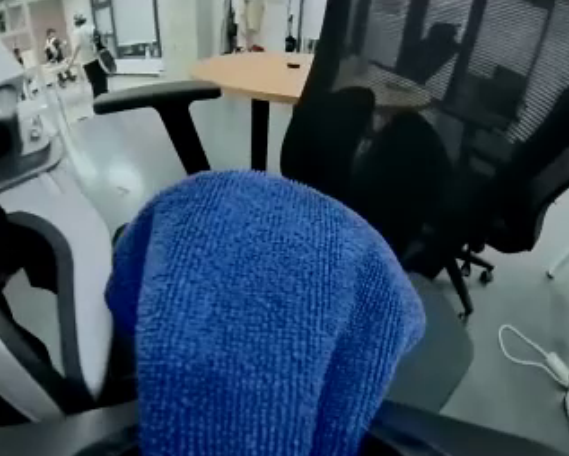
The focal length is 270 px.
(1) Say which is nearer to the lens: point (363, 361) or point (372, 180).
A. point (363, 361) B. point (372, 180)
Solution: A.
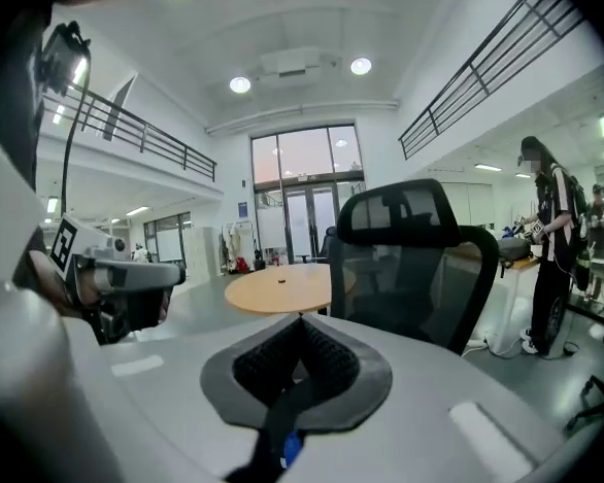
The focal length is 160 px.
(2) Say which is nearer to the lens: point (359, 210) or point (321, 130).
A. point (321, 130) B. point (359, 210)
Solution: B.
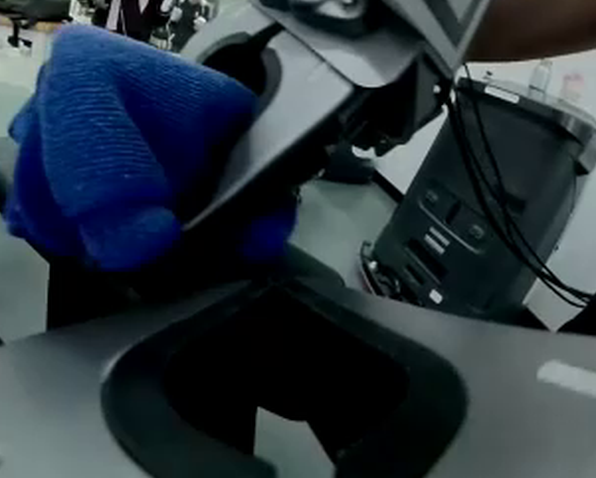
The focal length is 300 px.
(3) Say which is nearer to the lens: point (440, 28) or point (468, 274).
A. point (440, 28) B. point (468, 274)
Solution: A.
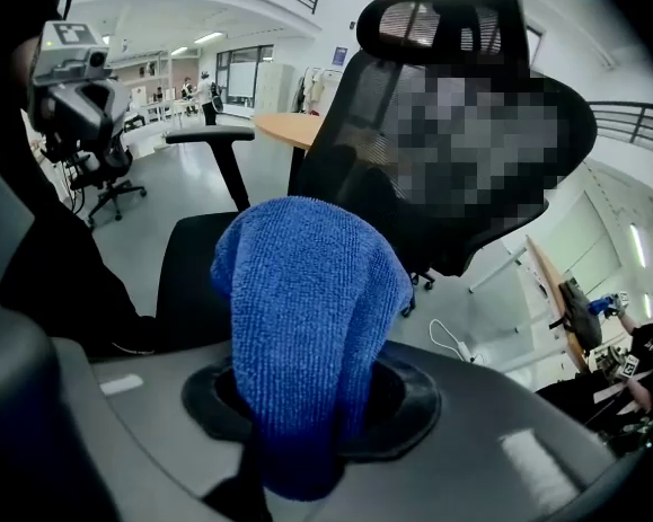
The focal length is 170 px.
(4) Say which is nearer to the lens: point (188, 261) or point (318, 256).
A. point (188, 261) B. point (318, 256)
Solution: B.
